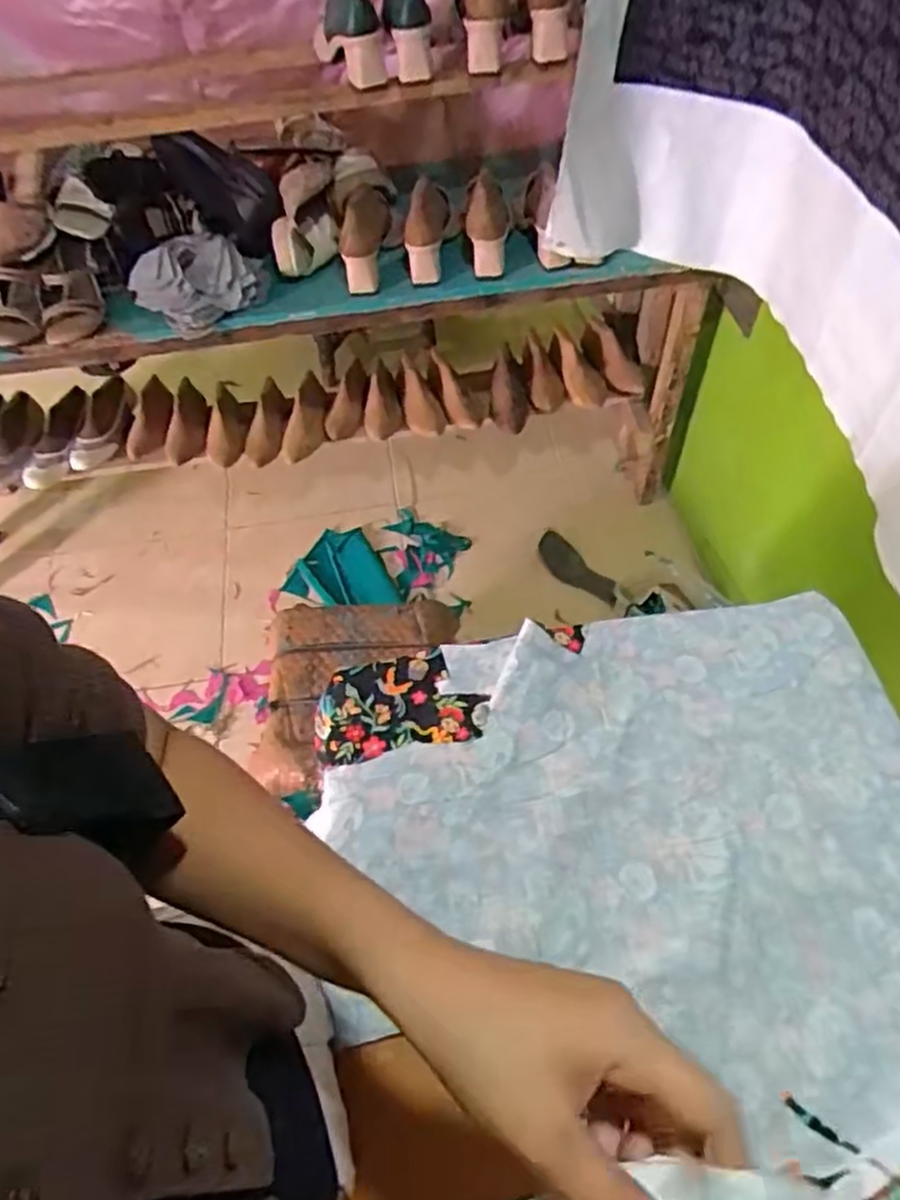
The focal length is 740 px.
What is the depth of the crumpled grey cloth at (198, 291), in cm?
117.1
